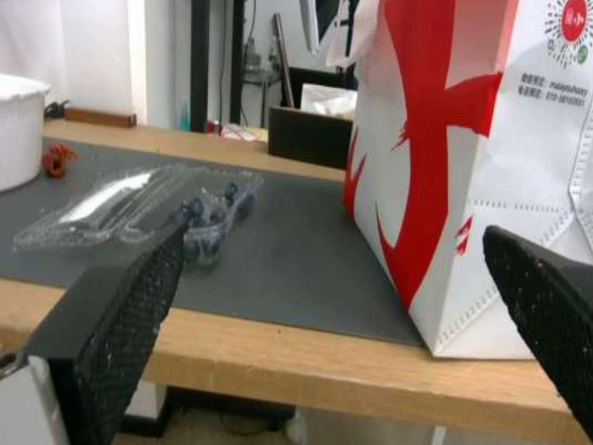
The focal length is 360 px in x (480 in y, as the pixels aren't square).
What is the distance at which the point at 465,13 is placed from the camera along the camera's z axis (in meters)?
0.243

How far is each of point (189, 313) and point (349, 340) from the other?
13.2cm

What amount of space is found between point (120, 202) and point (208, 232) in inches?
5.14

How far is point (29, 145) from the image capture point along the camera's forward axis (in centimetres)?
46.3

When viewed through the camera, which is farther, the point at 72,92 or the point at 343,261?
the point at 72,92

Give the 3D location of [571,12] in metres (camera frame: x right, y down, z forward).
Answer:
(0.175, -0.101, 0.223)

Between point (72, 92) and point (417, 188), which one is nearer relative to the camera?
point (417, 188)

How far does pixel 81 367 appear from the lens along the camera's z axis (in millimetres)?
68

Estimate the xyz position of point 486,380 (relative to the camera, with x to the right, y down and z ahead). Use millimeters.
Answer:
(142, 89, 263)

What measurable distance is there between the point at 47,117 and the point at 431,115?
859 millimetres

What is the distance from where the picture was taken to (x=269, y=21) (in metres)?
2.710

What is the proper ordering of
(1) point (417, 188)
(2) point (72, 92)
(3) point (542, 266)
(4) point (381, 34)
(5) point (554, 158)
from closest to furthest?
(3) point (542, 266) → (5) point (554, 158) → (1) point (417, 188) → (4) point (381, 34) → (2) point (72, 92)

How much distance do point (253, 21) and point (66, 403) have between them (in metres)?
2.850

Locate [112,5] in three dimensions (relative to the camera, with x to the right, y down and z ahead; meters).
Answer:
(-0.404, -0.357, 0.783)

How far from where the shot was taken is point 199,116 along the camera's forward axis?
1.037 metres

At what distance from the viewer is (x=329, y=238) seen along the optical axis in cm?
44.9

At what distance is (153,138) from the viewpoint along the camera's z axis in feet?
2.552

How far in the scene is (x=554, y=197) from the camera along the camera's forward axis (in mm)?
257

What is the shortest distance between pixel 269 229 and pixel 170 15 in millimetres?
729

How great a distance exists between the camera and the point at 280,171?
0.685 metres

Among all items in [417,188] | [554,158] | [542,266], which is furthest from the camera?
[417,188]

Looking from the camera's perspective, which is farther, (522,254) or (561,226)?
(561,226)

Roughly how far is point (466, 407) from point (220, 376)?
175 mm
